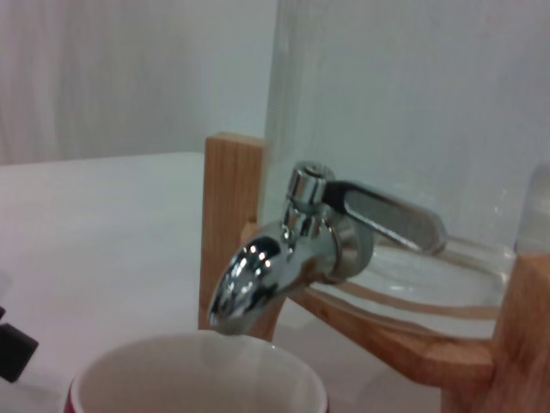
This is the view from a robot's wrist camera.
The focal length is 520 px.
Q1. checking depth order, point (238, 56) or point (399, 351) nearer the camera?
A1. point (399, 351)

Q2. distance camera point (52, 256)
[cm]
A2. 44.7 cm

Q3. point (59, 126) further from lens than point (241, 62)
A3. yes

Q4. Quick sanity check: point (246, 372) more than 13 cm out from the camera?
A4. yes

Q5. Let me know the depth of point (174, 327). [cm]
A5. 37.9 cm

